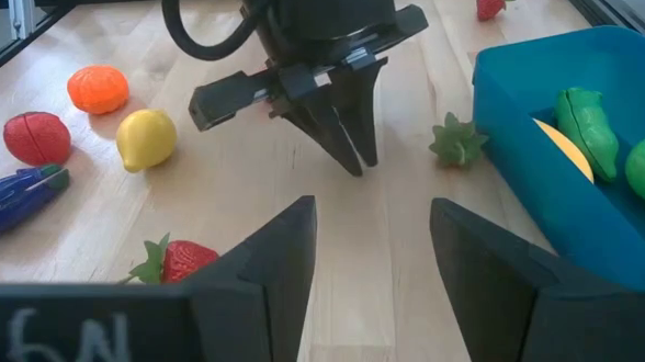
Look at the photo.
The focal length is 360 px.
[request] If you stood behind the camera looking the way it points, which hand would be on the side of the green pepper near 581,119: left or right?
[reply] right
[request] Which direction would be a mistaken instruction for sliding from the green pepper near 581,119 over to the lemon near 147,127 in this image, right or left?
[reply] right
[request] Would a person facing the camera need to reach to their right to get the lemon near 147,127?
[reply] yes
